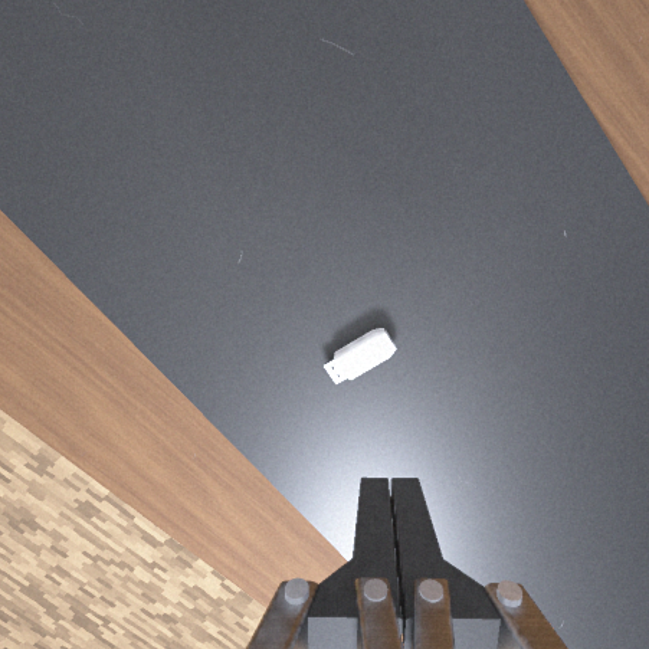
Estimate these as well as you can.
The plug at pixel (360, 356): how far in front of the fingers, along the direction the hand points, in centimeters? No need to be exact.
14 cm from the fingertips.
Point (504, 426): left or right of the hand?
Right, I think.
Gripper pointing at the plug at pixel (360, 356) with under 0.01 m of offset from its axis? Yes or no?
no
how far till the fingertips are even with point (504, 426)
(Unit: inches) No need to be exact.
Around 6 in to go.
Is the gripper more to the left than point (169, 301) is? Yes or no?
no
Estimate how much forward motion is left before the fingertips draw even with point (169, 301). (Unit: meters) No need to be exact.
0.15 m.
